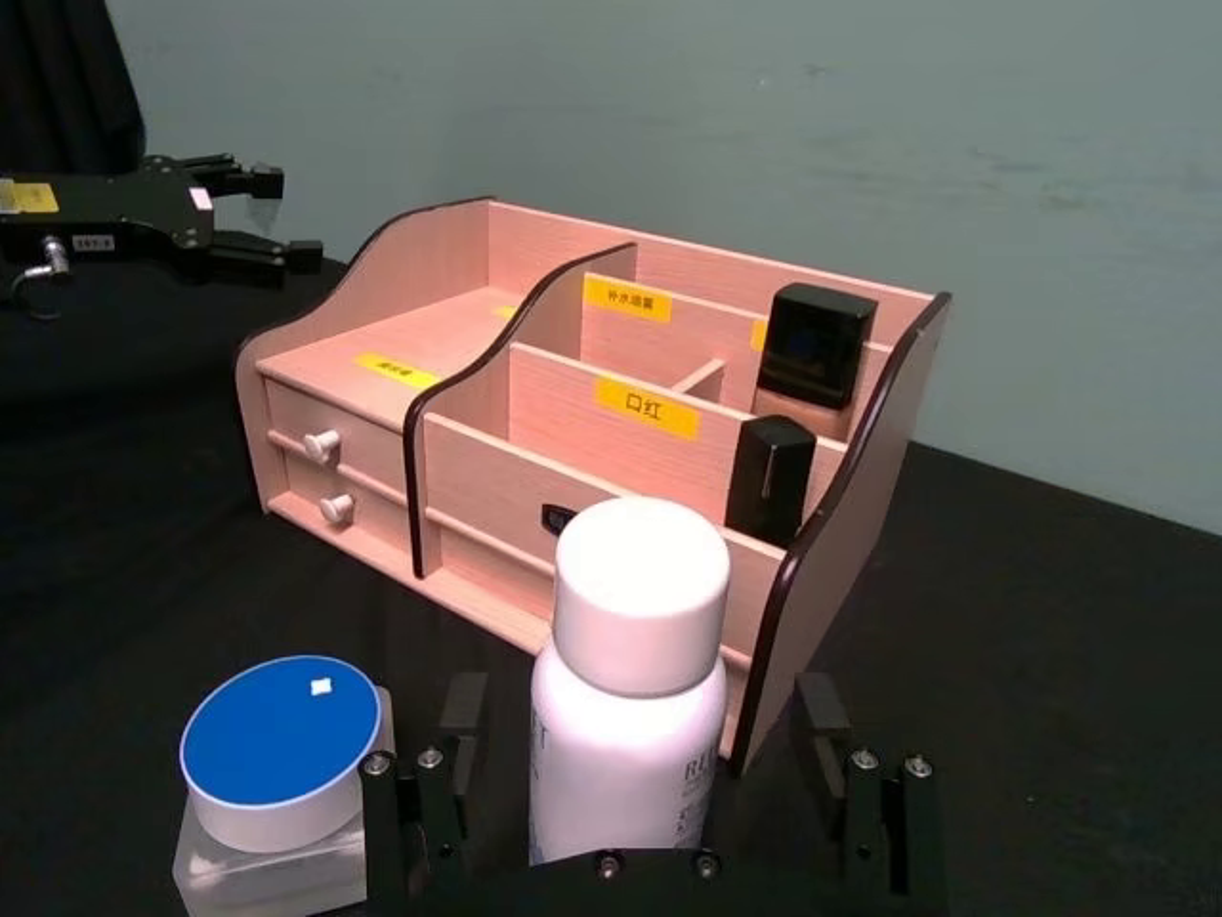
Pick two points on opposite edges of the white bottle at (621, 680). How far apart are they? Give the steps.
Actual size: about 4.1 cm
Edges: (533, 678), (724, 683)
Size in the image = sqrt((724 - 533)^2 + (683 - 678)^2) = 191 px
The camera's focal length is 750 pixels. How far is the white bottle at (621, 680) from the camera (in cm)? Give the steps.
Distance = focal length * actual size / size in the image = 750 * 4.1 / 191 = 16.1 cm
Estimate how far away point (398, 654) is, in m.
0.315
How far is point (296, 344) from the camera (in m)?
0.377
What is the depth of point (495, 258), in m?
0.476
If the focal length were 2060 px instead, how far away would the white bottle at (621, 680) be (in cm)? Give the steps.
Distance = focal length * actual size / size in the image = 2060 * 4.1 / 191 = 44.2 cm
